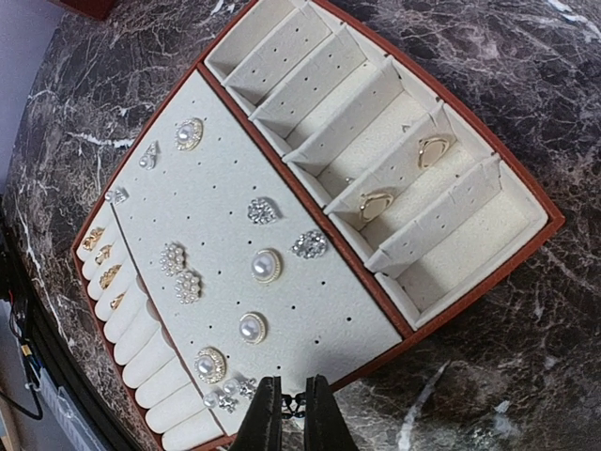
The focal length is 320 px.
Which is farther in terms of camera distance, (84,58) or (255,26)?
(84,58)

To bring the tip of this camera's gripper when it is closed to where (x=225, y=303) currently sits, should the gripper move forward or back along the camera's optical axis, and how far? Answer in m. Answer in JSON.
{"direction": "forward", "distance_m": 0.028}

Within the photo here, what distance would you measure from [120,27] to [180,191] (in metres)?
0.221

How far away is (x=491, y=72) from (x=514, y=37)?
22 mm

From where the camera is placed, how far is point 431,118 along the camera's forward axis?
0.303ft

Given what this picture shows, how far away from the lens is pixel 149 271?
0.143 m

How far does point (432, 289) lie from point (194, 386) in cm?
10.8

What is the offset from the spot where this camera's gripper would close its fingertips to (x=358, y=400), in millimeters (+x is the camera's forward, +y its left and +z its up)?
(24, -27, -20)

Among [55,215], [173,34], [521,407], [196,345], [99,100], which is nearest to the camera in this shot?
[521,407]

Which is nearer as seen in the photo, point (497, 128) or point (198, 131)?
point (497, 128)

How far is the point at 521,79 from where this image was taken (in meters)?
0.094

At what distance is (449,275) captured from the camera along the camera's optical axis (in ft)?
0.334

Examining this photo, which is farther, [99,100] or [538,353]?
[99,100]

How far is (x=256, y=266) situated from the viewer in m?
0.112

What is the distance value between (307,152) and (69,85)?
32.2 centimetres

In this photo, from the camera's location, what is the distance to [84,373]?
0.221 m

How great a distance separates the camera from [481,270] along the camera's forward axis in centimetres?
8.9

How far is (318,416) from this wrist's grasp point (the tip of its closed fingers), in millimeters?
25

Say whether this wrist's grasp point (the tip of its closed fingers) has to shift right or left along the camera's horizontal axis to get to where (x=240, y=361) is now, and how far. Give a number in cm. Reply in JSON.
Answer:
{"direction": "left", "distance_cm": 2.0}

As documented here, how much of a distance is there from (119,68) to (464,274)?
0.909ft

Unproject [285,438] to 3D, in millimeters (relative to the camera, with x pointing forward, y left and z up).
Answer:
(131, 3, -101)

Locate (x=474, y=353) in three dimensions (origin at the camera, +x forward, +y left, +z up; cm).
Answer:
(9.9, -6.7, -4.7)

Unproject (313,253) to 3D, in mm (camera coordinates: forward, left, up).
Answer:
(104, -7, -9)

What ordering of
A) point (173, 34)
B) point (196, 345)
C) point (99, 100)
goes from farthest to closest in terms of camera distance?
point (99, 100)
point (173, 34)
point (196, 345)

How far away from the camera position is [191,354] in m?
0.129

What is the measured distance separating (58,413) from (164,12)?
412 mm

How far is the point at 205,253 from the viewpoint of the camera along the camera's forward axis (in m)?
0.128
